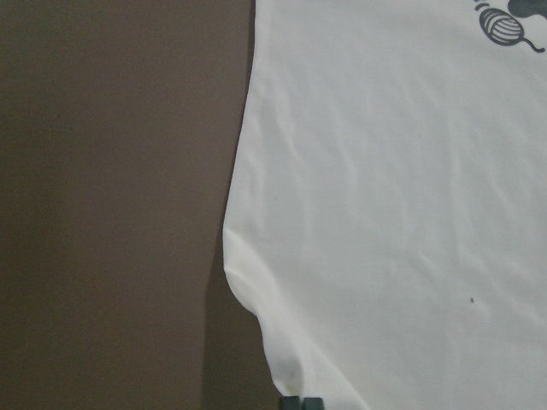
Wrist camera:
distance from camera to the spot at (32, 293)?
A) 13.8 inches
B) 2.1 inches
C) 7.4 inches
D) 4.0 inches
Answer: C
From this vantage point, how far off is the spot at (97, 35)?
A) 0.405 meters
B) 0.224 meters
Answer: B
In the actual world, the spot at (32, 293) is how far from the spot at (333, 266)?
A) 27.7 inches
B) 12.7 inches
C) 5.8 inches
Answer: C
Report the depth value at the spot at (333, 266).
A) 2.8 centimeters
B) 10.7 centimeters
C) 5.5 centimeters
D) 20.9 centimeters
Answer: D
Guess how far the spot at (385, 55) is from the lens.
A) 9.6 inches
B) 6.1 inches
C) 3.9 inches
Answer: A
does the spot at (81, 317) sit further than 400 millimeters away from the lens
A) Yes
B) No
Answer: B
